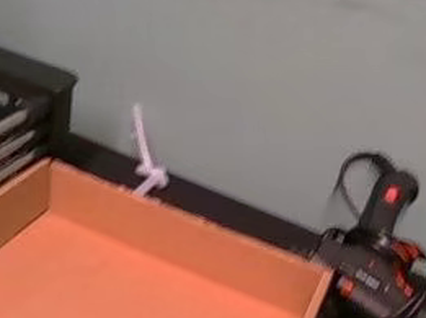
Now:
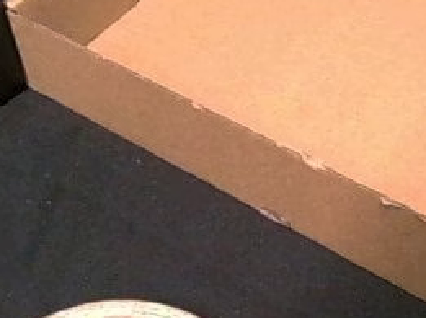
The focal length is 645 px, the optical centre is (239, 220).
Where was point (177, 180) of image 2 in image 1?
out of view
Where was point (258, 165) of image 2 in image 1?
out of view
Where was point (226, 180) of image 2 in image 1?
out of view
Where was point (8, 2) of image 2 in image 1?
out of view
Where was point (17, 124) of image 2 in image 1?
out of view
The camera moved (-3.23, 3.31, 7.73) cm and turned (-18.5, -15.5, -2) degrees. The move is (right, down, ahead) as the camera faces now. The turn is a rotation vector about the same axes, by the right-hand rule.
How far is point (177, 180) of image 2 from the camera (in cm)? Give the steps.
Match in image 1: out of view, so can't triangulate
Depth: about 23.2 cm
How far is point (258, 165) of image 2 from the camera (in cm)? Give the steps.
Match in image 1: out of view, so can't triangulate
Depth: about 20.6 cm
